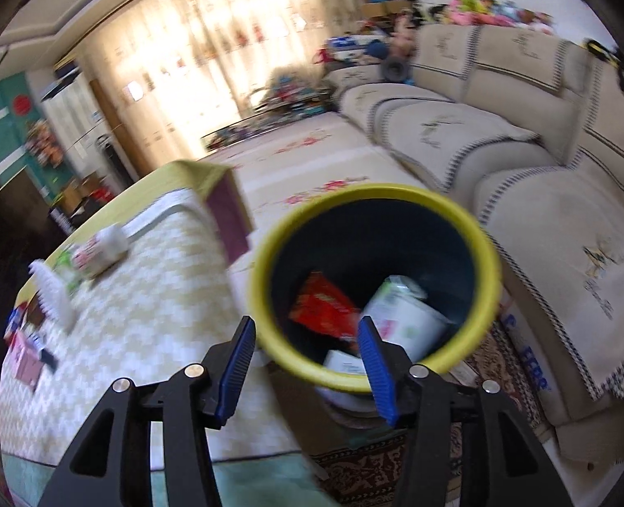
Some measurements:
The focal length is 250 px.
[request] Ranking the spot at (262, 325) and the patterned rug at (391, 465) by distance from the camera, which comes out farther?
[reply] patterned rug at (391, 465)
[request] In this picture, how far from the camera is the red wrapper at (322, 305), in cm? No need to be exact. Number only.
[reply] 31
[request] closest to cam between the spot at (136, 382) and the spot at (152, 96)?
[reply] spot at (136, 382)
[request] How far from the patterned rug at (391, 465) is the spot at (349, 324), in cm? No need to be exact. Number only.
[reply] 59
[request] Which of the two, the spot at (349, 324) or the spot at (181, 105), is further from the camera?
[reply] spot at (181, 105)
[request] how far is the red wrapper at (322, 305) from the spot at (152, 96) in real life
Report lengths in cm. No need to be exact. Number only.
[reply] 283
